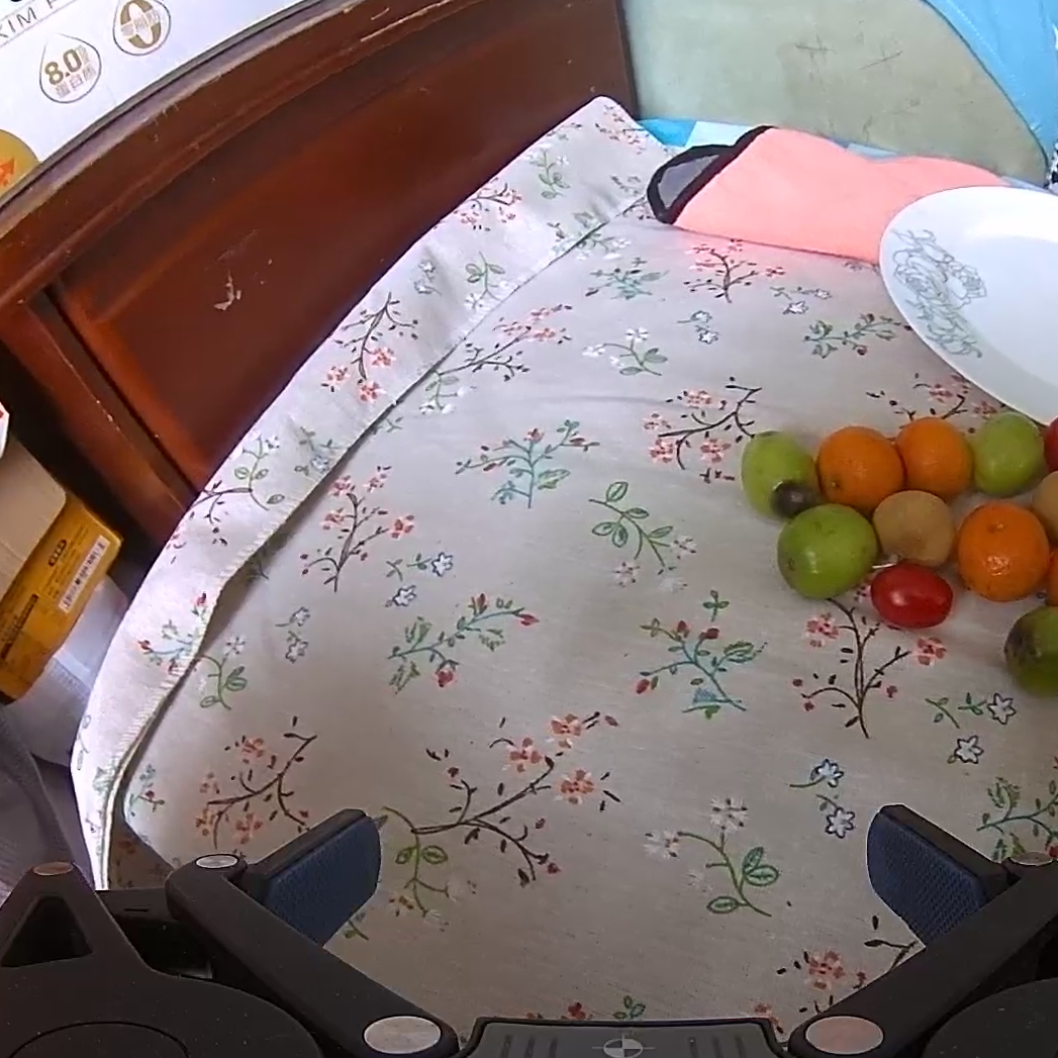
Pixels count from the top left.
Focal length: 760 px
If the plate at pixel <1042, 297> must end up exactly halfway across the photo, which way does it travel, right or left?
Left.

Panning which way, left or right, would be sensible if you want the red tomato at pixel <907, 594> centred in the shot?
Right.

Is the horizontal gap from the red tomato at pixel <907, 594> to the left edge bigger than half the image width?
Yes.

